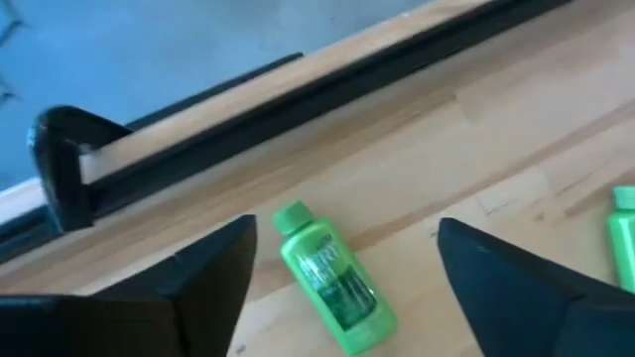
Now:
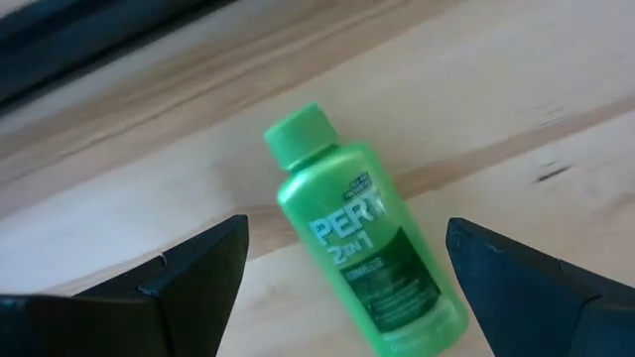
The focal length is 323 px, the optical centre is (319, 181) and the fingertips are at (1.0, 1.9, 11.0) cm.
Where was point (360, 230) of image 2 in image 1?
[327, 266]
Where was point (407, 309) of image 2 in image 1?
[358, 312]
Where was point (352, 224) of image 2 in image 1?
[322, 263]
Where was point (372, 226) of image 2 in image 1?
[334, 263]
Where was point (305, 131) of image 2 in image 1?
[294, 214]
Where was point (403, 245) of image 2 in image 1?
[352, 274]
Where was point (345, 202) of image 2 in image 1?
[318, 250]
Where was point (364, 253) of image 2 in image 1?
[330, 279]
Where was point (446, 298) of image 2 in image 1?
[380, 307]
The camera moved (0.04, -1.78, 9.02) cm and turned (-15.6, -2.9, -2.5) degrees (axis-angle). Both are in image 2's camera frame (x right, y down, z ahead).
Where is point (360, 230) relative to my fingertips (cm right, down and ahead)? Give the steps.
In image 1: (327, 266)
Lens distortion: small
Without the rotation = (327, 266) rotated by (15.6, 2.9, 2.5) degrees = (341, 177)
Parallax in y = 177 - 230 = -53 px
Pixels from centre = 177 - 181 = -4 px
Depth = (focal length × move down - pixels from centre × move ahead) / parallax = (323 × (-1.78) - (-4) × 9.02) / (-53) = (-574.94 - (-36.08)) / (-53) = -538.86 / (-53) = 10.2 cm
Right of the camera = (x - centre x) × depth / focal length = (360 - 319) × 10.2 / 323 = 1.3 cm
Down from the camera = (y - centre y) × depth / focal length = (230 - 181) × 10.2 / 323 = 1.5 cm
From the fingertips = (right, down, depth) - fingertips = (1.3, 1.5, 10.2) - (1.0, 1.9, 11.0) = (0.3, -0.4, -0.8) cm
Would closing now pinch that exact spot? yes
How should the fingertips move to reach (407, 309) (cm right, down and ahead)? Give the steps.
In image 1: (358, 312)
Lens distortion: small
Without the rotation = (358, 312) rotated by (15.6, 2.9, 2.5) degrees = (368, 220)
Parallax in y = 220 - 309 = -89 px
Pixels from centre = 220 - 181 = 39 px
Depth = (focal length × move down - pixels from centre × move ahead) / parallax = (323 × (-1.78) - 39 × 9.02) / (-89) = (-574.94 - 351.78) / (-89) = -926.72 / (-89) = 10.4 cm
Right of the camera = (x - centre x) × depth / focal length = (407 - 319) × 10.4 / 323 = 2.8 cm
Down from the camera = (y - centre y) × depth / focal length = (309 - 181) × 10.4 / 323 = 4.1 cm
From the fingertips = (right, down, depth) - fingertips = (2.8, 4.1, 10.4) - (1.0, 1.9, 11.0) = (1.8, 2.2, -0.6) cm
Would closing now pinch that exact spot? no
